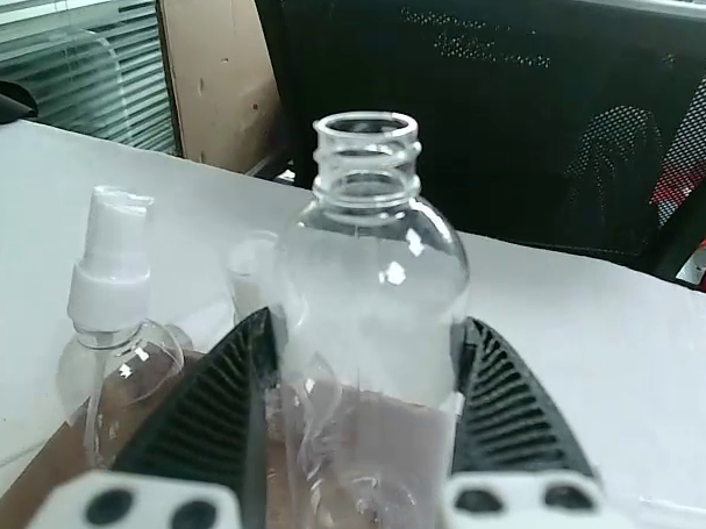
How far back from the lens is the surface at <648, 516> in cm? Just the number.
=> 24.9
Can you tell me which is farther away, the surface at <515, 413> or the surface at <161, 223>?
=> surface at <161, 223>
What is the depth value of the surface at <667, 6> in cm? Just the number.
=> 34.5
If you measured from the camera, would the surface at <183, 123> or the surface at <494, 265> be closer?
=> surface at <494, 265>
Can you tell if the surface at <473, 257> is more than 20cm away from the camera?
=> yes
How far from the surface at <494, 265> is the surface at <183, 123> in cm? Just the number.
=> 94.2
